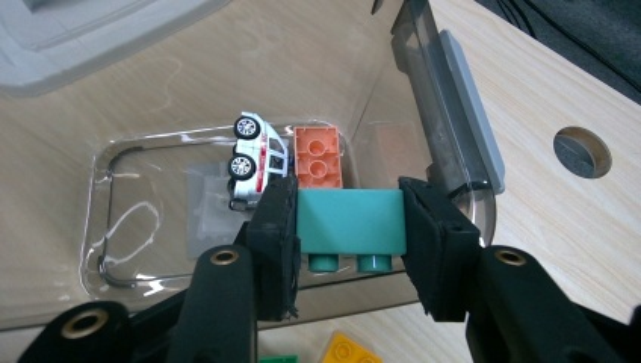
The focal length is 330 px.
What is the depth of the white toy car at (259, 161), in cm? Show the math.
Physical size ≈ 5.7 cm
Opposite edges: (252, 207), (266, 122)
Size in the image = √((266 - 252)² + (207 - 122)²) = 86 px
Distance = focal length · physical size / size in the image = 330 · 5.7 / 86 = 21.9 cm
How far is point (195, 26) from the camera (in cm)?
30.1
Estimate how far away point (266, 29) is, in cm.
30.6
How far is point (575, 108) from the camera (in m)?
0.297
